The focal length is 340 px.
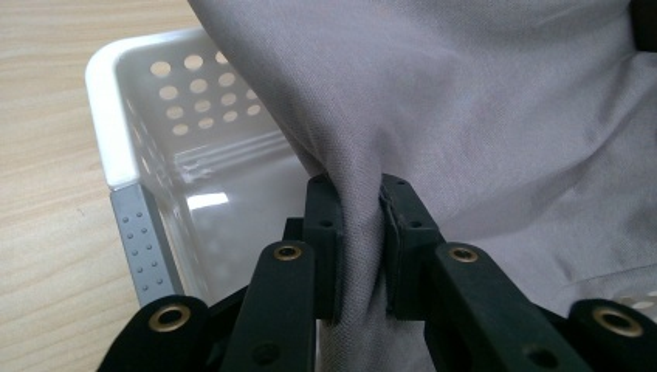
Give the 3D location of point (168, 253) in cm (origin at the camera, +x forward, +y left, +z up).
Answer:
(11.3, 5.4, -2.3)

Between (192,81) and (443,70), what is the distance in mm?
122

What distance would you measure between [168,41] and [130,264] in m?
0.097

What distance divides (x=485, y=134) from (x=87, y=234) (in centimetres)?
21.6

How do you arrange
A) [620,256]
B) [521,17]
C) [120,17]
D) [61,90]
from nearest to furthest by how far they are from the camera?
[521,17] → [620,256] → [61,90] → [120,17]

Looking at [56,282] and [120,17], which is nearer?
[56,282]

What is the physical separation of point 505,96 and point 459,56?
33 millimetres

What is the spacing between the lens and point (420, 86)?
146 millimetres

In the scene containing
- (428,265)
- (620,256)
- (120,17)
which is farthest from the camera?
(120,17)

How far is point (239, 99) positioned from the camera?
0.632ft

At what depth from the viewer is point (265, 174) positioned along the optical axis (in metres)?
0.217

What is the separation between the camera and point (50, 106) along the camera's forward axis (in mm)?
206

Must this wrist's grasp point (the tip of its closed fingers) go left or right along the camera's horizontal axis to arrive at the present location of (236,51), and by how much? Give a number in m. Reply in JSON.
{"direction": "left", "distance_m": 0.036}

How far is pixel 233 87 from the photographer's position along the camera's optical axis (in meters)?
0.183

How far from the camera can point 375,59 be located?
0.127 metres

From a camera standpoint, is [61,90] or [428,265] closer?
[428,265]

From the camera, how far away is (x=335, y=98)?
9.5 centimetres

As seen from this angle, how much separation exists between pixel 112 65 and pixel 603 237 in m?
0.261

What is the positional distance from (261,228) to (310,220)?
0.128 metres

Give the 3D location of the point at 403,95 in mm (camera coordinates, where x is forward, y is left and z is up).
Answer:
(136, -30, 37)

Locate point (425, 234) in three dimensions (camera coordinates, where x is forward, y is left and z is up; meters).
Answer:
(0.076, -0.022, -0.011)

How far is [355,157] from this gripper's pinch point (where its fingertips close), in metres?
0.027

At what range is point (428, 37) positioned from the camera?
15.6 cm

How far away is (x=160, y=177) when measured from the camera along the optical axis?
0.156 metres

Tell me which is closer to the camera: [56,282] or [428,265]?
[428,265]

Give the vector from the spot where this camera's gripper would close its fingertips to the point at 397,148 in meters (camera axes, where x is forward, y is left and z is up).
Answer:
(0.016, -0.017, 0.022)

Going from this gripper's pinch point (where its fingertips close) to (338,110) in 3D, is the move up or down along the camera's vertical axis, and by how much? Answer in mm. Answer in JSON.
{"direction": "up", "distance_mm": 28}
